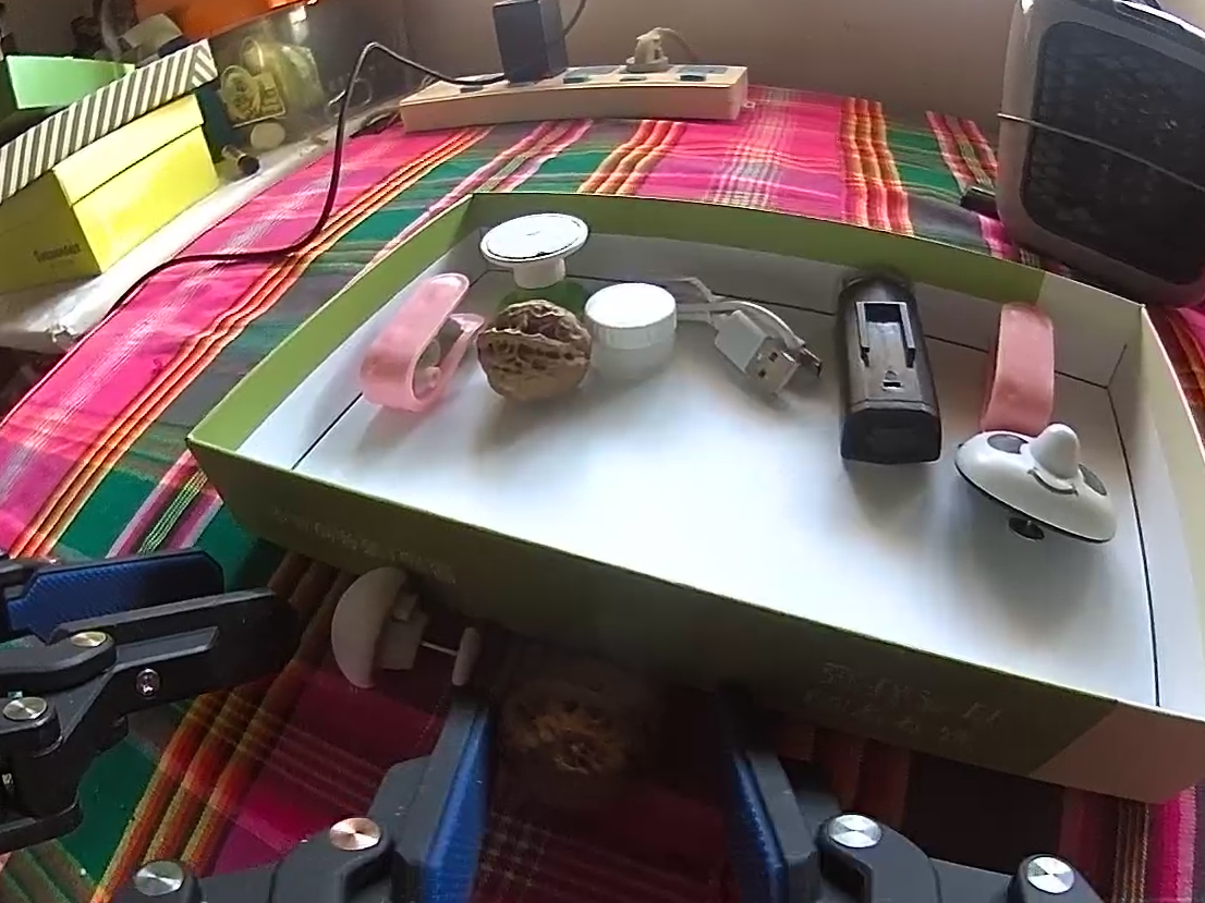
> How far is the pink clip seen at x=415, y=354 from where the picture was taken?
17.9 cm.
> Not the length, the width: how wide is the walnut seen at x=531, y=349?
3.1 cm.
